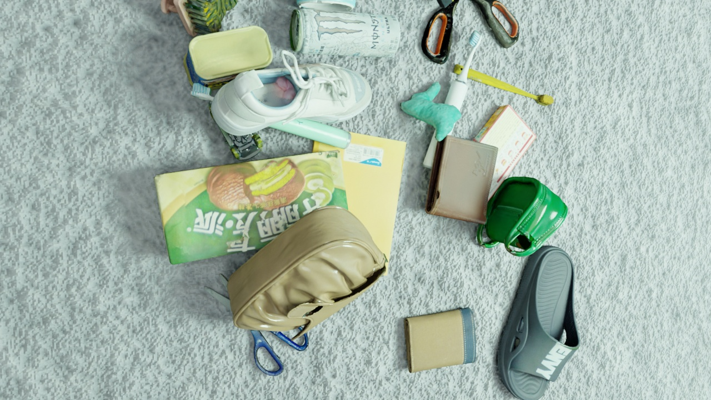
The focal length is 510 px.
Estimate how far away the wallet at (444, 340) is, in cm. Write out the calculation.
Opposite edges: (406, 346), (475, 334)
Real size across the line of sight ≈ 11.0 cm
Apparent size = √((475 − 406)² + (346 − 334)²) = 70 px
Depth = focal length × real size / apparent size = 510 × 11.0 / 70 = 80.1 cm
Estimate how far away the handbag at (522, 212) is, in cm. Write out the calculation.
Opposite edges: (534, 178), (483, 247)
Real size across the line of sight ≈ 13.1 cm
Apparent size = √((534 − 483)² + (247 − 178)²) = 86 px
Depth = focal length × real size / apparent size = 510 × 13.1 / 86 = 77.7 cm
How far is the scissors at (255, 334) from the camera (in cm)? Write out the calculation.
Opposite edges: (209, 287), (298, 350)
Real size across the line of sight ≈ 15.4 cm
Apparent size = √((298 − 209)² + (350 − 287)²) = 109 px
Depth = focal length × real size / apparent size = 510 × 15.4 / 109 = 72.1 cm
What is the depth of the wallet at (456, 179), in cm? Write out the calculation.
Opposite edges: (468, 139), (454, 219)
Real size across the line of sight ≈ 12.2 cm
Apparent size = √((468 − 454)² + (219 − 139)²) = 81 px
Depth = focal length × real size / apparent size = 510 × 12.2 / 81 = 76.8 cm
